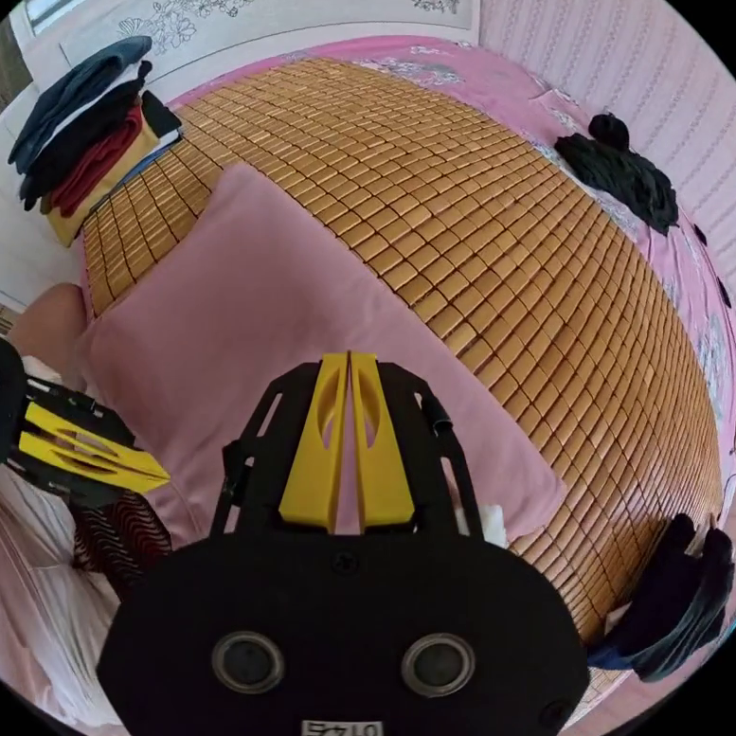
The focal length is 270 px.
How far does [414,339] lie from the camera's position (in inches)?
10.27

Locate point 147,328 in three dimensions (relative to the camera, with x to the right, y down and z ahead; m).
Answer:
(-0.255, -0.044, 0.240)

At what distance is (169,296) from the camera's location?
0.251 m

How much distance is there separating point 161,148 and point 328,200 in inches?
16.93

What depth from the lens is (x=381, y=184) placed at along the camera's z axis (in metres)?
0.322

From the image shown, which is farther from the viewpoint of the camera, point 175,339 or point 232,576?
point 175,339

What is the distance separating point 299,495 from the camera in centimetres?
6.3

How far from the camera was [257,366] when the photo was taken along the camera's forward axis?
0.797ft

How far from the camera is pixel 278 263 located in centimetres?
26.7

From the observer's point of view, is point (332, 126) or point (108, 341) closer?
point (108, 341)

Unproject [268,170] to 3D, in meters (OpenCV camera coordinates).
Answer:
(-0.146, -0.299, 0.318)

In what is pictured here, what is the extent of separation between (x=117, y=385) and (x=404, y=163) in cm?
50.4

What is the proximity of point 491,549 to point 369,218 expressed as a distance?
344 millimetres

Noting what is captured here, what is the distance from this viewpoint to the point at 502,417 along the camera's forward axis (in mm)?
250

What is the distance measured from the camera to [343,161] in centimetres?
33.1

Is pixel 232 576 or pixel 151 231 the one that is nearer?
pixel 232 576

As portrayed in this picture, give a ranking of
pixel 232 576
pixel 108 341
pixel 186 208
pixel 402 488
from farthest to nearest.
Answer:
pixel 186 208
pixel 108 341
pixel 402 488
pixel 232 576

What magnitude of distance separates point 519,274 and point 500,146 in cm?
33.1

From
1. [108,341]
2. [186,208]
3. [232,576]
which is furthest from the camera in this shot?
[186,208]

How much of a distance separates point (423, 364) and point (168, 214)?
0.424m

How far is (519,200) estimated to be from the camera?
345mm

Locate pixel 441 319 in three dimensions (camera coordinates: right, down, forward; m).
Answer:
(0.081, -0.051, 0.280)

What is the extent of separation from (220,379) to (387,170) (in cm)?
36.5
